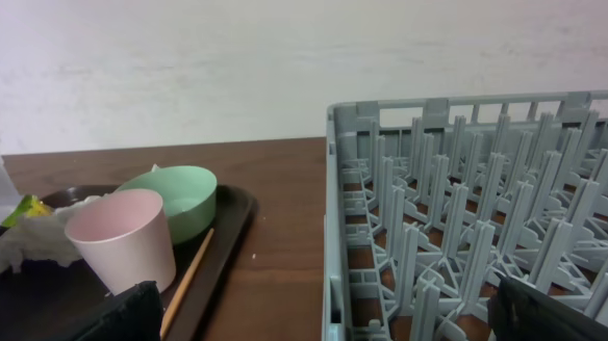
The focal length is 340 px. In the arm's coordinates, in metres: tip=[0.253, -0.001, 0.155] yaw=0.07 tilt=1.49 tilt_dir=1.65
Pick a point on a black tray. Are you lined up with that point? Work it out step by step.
Black tray: pixel (43, 297)
Where the gripper would land if lowered straight down: below the image
Offset right in the image ~ -0.278 m
Offset up in the image ~ 0.156 m
Image right, in the arm's axes = (cos(yaw), sin(yaw)) = (cos(0.07), sin(0.07)) = (0.998, 0.070)
Image up, in the arm's axes = (-sin(yaw), cos(yaw)) = (-0.070, 0.998)
Move = offset right * image right + offset up * image up = -0.278 * (0.998, 0.070) + 0.156 * (-0.070, 0.998) = (-0.288, 0.136) m
Target = tip + move = (0.253, -0.001) + (-0.288, 0.136) = (-0.035, 0.135) m
Distance to move = sqrt((-0.288)**2 + 0.136**2) = 0.318 m
Lined up (within 0.02 m)? 0.318 >= 0.02, so no
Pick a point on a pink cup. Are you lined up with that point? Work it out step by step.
Pink cup: pixel (121, 248)
Where the gripper would land if lowered straight down: below the image
Offset right in the image ~ -0.161 m
Offset up in the image ~ 0.134 m
Image right, in the arm's axes = (cos(yaw), sin(yaw)) = (cos(0.07), sin(0.07)) = (0.998, 0.070)
Image up, in the arm's axes = (-sin(yaw), cos(yaw)) = (-0.070, 0.998)
Move = offset right * image right + offset up * image up = -0.161 * (0.998, 0.070) + 0.134 * (-0.070, 0.998) = (-0.170, 0.122) m
Target = tip + move = (0.253, -0.001) + (-0.170, 0.122) = (0.083, 0.121) m
Distance to move = sqrt((-0.170)**2 + 0.122**2) = 0.209 m
Lined up (within 0.02 m)? 0.209 >= 0.02, so no
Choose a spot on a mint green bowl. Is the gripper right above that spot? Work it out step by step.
Mint green bowl: pixel (185, 183)
Where the gripper would land if lowered straight down: below the image
Offset right in the image ~ -0.187 m
Offset up in the image ~ 0.312 m
Image right, in the arm's axes = (cos(yaw), sin(yaw)) = (cos(0.07), sin(0.07)) = (0.998, 0.070)
Image up, in the arm's axes = (-sin(yaw), cos(yaw)) = (-0.070, 0.998)
Move = offset right * image right + offset up * image up = -0.187 * (0.998, 0.070) + 0.312 * (-0.070, 0.998) = (-0.208, 0.298) m
Target = tip + move = (0.253, -0.001) + (-0.208, 0.298) = (0.045, 0.297) m
Distance to move = sqrt((-0.208)**2 + 0.298**2) = 0.363 m
Lined up (within 0.02 m)? 0.363 >= 0.02, so no
